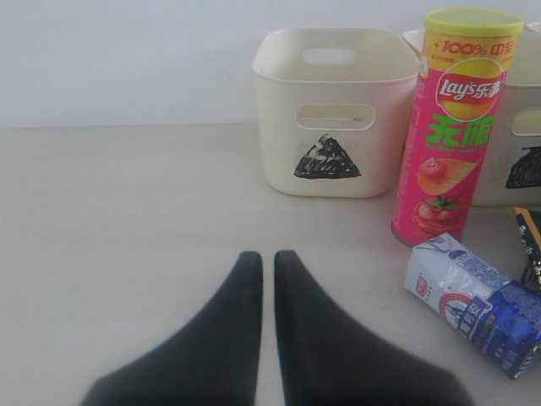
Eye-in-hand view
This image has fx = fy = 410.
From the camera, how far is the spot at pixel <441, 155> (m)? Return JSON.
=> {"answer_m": 0.361}
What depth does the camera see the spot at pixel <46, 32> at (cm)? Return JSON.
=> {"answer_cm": 62.4}
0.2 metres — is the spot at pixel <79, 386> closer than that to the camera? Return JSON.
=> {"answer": false}
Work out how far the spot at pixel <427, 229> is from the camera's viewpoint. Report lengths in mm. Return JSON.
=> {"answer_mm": 402}
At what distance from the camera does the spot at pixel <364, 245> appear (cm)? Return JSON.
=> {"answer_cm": 42.5}
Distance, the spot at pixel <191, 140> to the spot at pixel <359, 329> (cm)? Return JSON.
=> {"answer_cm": 60.3}
